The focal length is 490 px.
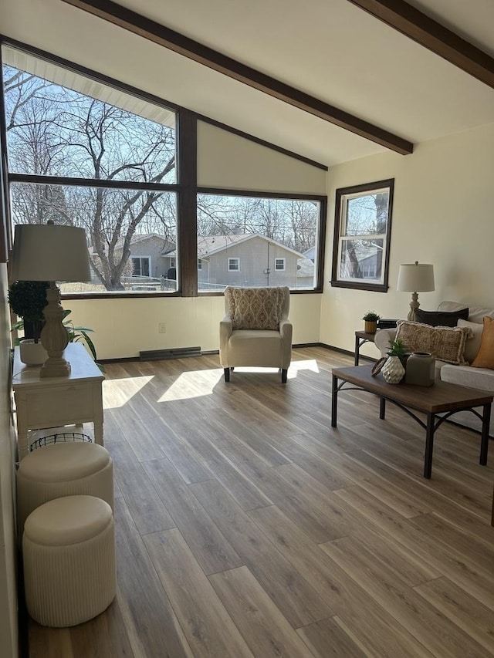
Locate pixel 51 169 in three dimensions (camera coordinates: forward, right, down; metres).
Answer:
(5.26, -2.12, -1.73)

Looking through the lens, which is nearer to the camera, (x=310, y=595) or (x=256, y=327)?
(x=310, y=595)

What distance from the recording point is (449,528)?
2.38 m

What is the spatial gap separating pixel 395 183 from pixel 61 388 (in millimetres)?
4288

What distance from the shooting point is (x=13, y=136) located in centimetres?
507

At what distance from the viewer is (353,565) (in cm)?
210

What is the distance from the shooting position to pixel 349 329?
6.25 metres

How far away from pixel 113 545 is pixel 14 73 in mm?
5091

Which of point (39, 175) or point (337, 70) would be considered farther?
point (39, 175)

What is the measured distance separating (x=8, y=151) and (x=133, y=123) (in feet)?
4.57

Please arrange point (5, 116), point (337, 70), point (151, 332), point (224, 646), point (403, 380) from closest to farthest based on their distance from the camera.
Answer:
point (224, 646), point (403, 380), point (337, 70), point (5, 116), point (151, 332)

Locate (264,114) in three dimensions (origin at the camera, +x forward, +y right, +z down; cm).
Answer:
(532, 19, -235)

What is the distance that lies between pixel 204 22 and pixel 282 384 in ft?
10.7

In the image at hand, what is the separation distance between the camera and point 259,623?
176 cm

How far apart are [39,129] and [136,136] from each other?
40.5 inches

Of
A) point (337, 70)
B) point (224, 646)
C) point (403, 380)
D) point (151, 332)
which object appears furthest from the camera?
point (151, 332)

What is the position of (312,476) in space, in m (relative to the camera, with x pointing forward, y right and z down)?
(2.92, 0.39, 0.89)

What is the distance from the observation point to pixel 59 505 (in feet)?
5.95

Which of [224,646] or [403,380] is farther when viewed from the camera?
[403,380]

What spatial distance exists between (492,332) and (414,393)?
1.11 metres

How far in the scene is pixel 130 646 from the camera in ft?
5.42

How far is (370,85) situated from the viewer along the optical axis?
4148 millimetres

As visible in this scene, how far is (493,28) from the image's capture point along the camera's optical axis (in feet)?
10.1
